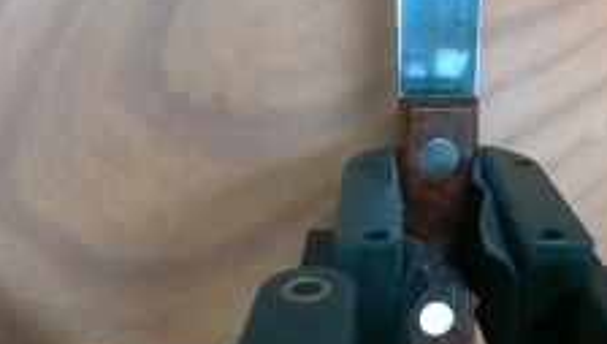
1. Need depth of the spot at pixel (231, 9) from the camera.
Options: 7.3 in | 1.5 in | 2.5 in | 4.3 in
4.3 in
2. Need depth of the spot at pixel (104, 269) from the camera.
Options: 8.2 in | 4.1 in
4.1 in
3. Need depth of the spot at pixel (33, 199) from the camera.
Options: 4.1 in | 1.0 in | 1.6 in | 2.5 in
4.1 in
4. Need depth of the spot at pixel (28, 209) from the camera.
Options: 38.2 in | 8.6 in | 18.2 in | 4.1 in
4.1 in
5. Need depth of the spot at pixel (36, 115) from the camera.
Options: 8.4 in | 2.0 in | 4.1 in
4.1 in
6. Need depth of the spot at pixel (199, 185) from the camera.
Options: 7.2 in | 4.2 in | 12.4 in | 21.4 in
4.2 in
